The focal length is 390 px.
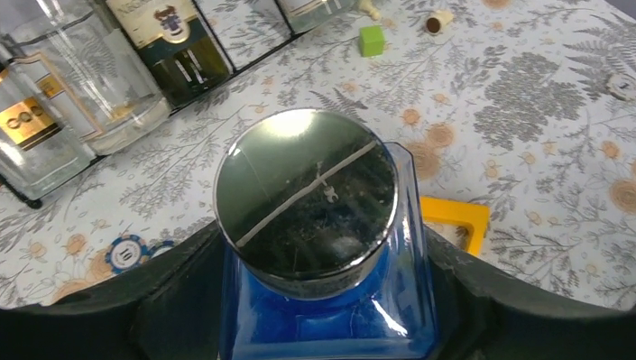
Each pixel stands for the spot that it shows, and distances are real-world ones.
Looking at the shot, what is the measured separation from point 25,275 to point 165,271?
38.2cm

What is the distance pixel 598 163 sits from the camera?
0.409 meters

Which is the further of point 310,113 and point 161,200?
point 161,200

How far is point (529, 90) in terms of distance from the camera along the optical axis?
452 millimetres

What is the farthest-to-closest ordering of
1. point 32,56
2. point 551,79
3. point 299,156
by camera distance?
point 551,79
point 32,56
point 299,156

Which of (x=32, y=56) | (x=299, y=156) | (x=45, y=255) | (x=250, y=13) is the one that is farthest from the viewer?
(x=250, y=13)

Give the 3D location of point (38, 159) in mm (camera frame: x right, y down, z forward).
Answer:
(-256, -19, 359)

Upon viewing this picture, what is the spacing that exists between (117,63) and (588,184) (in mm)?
489

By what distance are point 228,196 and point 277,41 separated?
44.2 cm

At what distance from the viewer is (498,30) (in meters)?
0.492

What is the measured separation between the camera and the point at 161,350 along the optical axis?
0.074 m

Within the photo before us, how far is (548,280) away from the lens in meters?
0.361

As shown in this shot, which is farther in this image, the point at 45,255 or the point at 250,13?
the point at 250,13

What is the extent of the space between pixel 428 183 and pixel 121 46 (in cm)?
33.2

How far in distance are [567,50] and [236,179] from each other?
53.6 cm

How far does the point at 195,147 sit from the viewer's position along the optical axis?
430 millimetres

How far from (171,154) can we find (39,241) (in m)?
0.152

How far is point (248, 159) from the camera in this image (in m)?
0.093

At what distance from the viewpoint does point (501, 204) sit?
393 mm

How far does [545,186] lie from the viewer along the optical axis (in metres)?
0.400

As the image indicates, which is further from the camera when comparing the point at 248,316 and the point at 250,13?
the point at 250,13

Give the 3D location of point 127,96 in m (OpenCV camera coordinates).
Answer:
(-0.181, -0.079, 0.371)

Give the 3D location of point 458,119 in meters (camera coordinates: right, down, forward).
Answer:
(0.160, -0.069, 0.437)
